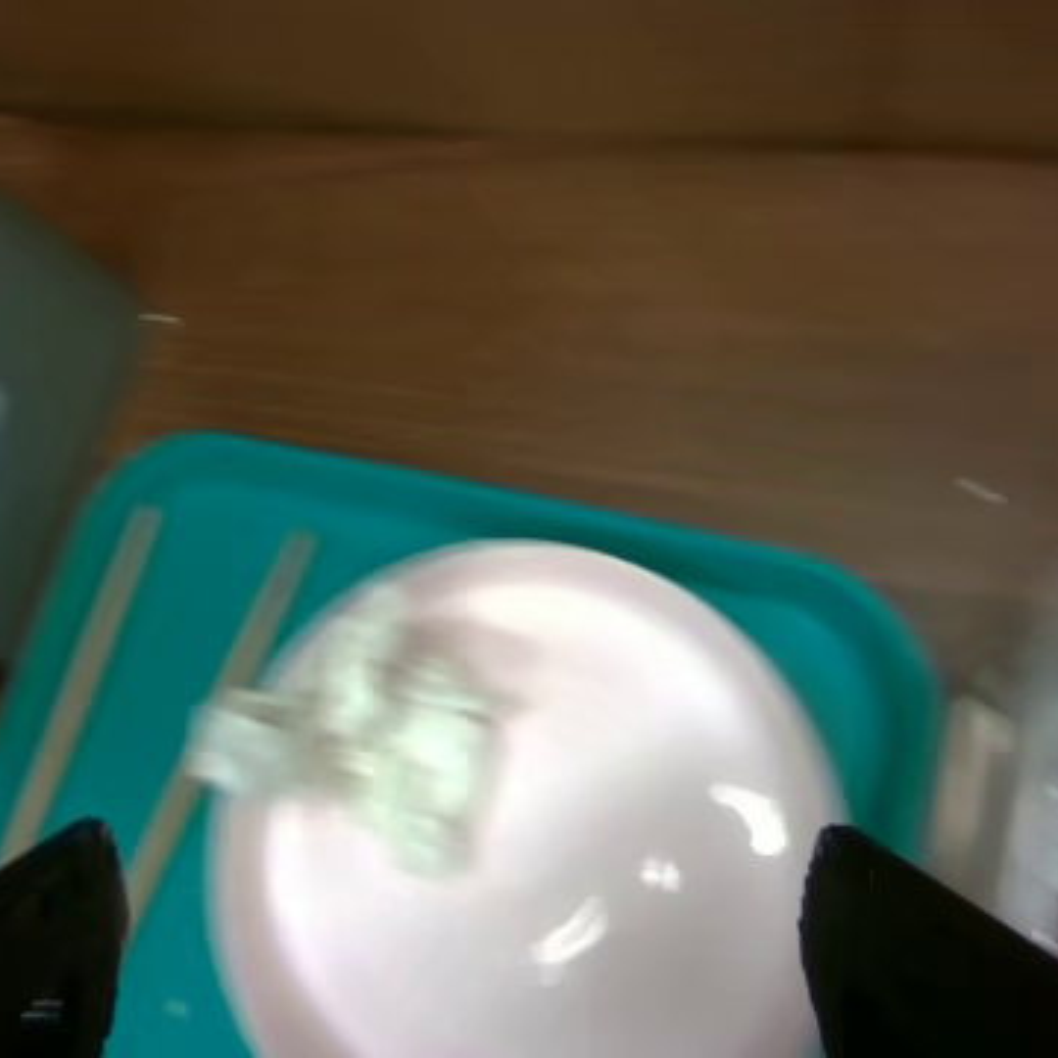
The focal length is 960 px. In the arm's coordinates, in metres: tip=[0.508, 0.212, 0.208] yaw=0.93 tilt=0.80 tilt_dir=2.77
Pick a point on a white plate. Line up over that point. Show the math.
White plate: at (606, 941)
Where the gripper would land: (642, 865)
Gap right in the picture ≈ -0.012 m
Gap up in the picture ≈ -0.021 m
Picture right, in the arm's axes = (cos(yaw), sin(yaw)) = (cos(0.93), sin(0.93)) = (0.598, 0.802)
Picture up, in the arm's axes = (-sin(yaw), cos(yaw)) = (-0.802, 0.598)
Move = gap right × picture right + gap up × picture up = -0.012 × (0.598, 0.802) + (-0.021) × (-0.802, 0.598) = (0.010, -0.022) m
New position = tip + move = (0.508, 0.212) + (0.010, -0.022) = (0.518, 0.190) m
Length of the move = √(0.010² + (-0.022)²) = 0.024 m
Already lined up (within 0.02 m)? 0.024 ≥ 0.02, so no
